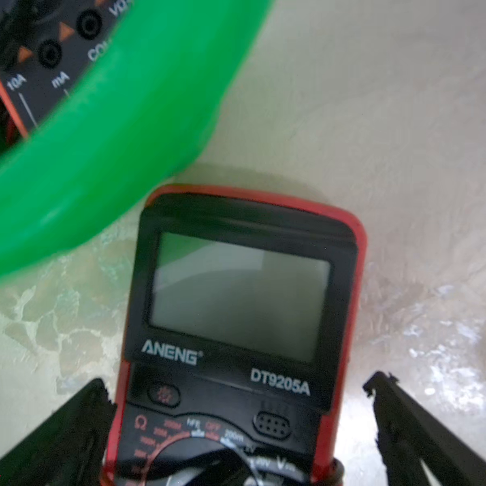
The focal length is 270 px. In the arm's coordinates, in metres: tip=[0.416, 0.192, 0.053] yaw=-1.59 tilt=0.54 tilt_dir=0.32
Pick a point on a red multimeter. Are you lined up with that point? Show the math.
Red multimeter: at (243, 294)
Spot straight below the gripper: (242, 393)
Error right in the picture ≈ 0.000 m
Error up in the picture ≈ 0.033 m
Picture right, in the arm's axes = (cos(yaw), sin(yaw)) = (cos(-1.59), sin(-1.59)) = (-0.019, -1.000)
Picture up, in the arm's axes = (-sin(yaw), cos(yaw)) = (1.000, -0.019)
Move = error right · picture right + error up · picture up = 0.000 · (-0.019, -1.000) + 0.033 · (1.000, -0.019) = (0.033, -0.001) m
New position = tip + move = (0.416, 0.192) + (0.033, -0.001) = (0.449, 0.191) m
Distance to move = √(0.033² + (-0.001)²) = 0.033 m
Lined up (within 0.02 m)? 0.033 ≥ 0.02, so no
